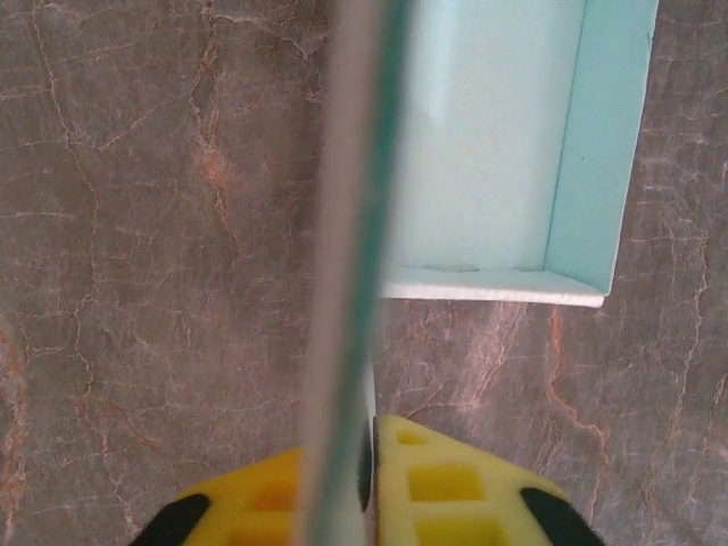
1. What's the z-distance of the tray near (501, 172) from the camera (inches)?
8.1 inches
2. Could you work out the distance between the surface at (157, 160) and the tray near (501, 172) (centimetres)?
15.1 centimetres
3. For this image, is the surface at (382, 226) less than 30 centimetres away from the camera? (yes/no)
yes
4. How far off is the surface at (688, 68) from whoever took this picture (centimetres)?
21.7 centimetres
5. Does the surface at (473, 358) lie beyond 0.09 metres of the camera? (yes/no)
yes
